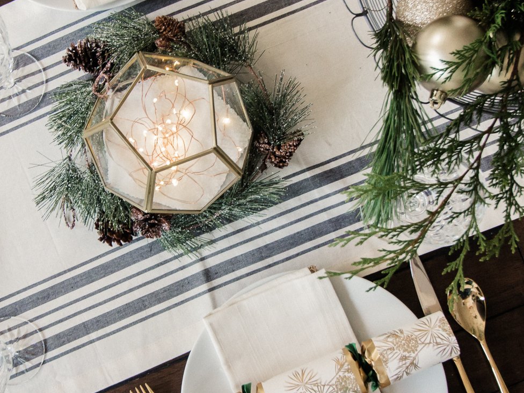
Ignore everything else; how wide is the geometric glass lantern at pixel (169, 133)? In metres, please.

0.149

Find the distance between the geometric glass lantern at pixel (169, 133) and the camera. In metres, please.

0.697

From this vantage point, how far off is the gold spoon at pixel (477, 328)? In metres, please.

0.819

